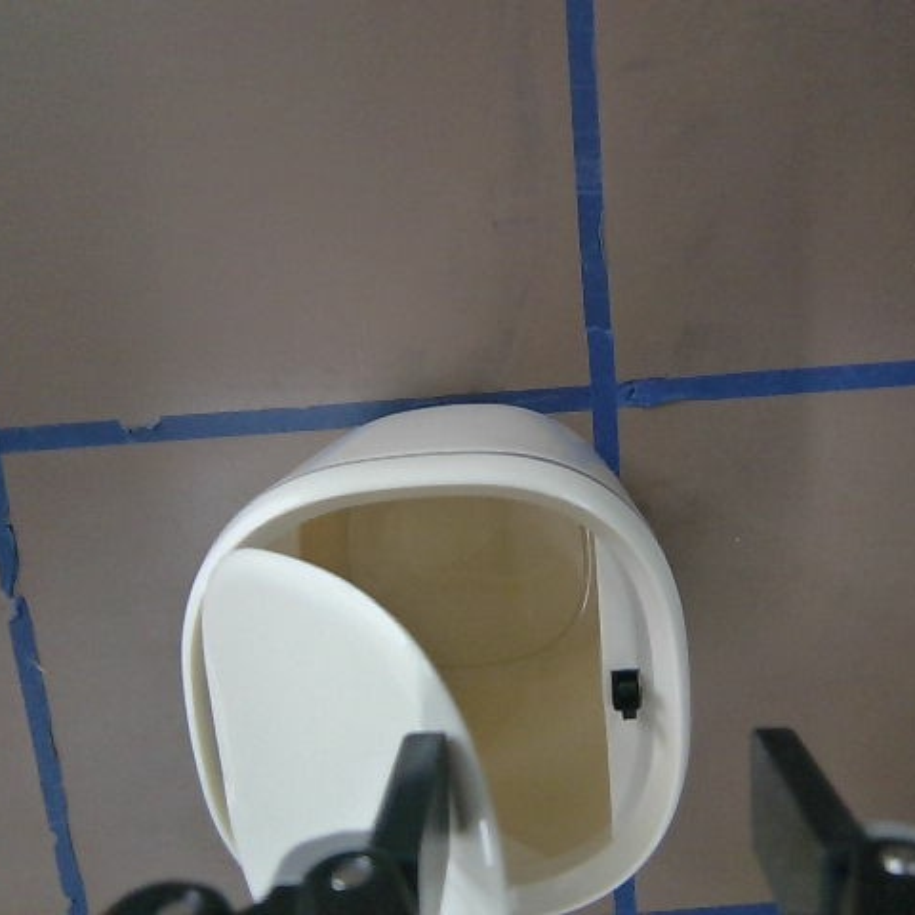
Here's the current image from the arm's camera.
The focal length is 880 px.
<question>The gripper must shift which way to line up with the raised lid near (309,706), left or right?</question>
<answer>left</answer>
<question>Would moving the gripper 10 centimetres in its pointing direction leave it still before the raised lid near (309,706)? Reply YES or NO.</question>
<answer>NO</answer>
